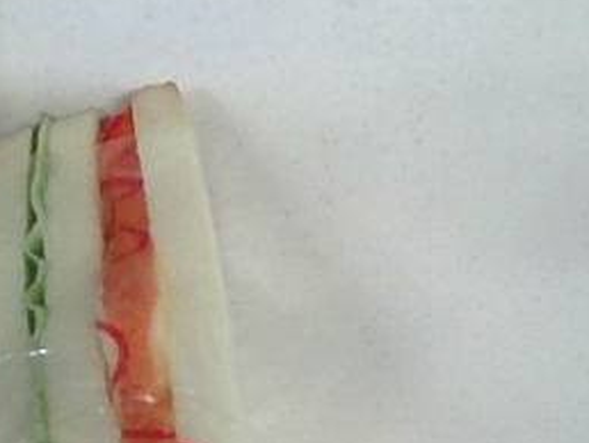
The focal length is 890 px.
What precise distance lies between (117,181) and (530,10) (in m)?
0.10

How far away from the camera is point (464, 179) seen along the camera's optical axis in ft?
0.72

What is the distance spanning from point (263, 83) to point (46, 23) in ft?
0.16

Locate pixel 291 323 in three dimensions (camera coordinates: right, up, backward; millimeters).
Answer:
(-1, -25, -219)

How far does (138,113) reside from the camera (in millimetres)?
195

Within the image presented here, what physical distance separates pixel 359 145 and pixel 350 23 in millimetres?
27

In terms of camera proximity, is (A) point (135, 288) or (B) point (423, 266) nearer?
(A) point (135, 288)

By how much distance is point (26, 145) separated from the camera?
0.19 m

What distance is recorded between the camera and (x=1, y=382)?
0.15 metres

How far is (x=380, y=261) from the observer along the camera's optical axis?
220 mm

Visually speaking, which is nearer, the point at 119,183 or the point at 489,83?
the point at 119,183

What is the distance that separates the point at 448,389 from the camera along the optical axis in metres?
0.23

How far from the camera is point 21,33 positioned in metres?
0.20

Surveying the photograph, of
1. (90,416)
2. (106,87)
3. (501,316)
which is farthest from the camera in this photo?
(501,316)

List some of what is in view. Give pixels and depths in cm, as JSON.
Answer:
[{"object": "tray", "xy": [528, 256], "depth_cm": 22.5}]

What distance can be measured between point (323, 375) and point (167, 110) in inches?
3.00

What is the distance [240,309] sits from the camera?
0.22m

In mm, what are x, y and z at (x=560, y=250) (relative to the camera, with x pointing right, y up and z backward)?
(66, -8, -226)
